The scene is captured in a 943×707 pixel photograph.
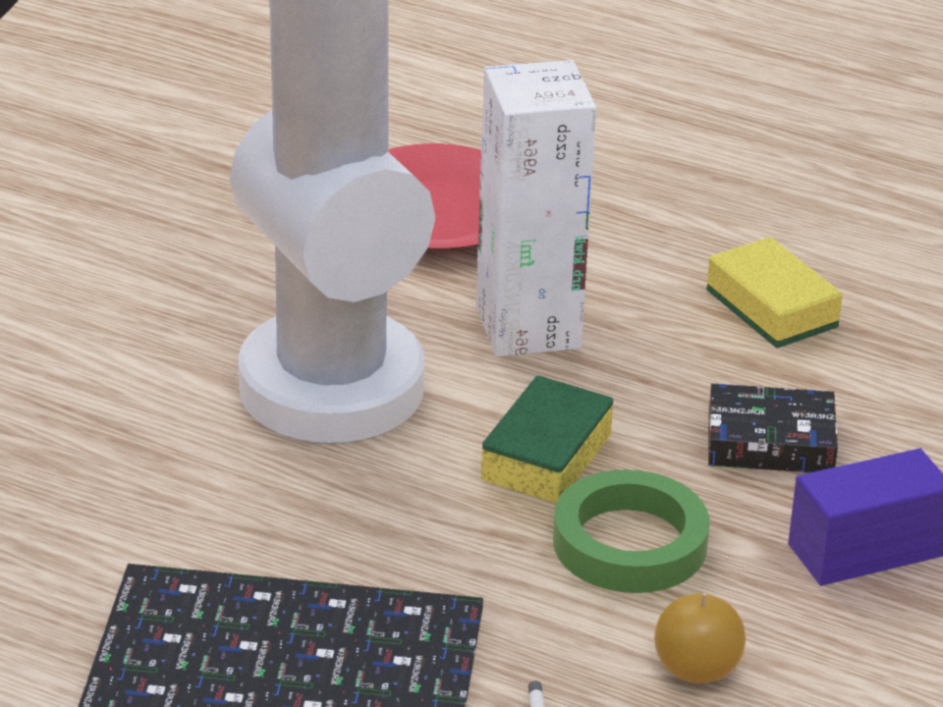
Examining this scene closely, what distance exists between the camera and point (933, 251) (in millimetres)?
2250

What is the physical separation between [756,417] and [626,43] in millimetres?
626

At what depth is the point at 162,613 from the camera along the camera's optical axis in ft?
6.01

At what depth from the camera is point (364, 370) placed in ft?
6.61

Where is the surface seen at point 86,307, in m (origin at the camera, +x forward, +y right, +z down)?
(2.147, -0.305, -0.036)

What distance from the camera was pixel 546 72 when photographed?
203.5cm

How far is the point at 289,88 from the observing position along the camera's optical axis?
6.155 ft

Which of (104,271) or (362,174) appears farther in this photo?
(104,271)

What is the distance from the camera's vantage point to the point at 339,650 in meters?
1.81

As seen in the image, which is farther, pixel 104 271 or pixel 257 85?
pixel 257 85

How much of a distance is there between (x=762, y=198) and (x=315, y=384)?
496mm

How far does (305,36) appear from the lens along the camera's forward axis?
1.84 m

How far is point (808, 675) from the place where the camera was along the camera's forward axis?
1813 millimetres

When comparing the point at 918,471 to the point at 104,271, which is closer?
the point at 918,471

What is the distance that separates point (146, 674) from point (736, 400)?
0.51 metres

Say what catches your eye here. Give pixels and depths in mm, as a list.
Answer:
- sponge (774, 292): 2133 mm

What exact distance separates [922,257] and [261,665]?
739 mm

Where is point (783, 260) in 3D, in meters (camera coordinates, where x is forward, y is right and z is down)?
(2.170, 0.250, -0.074)
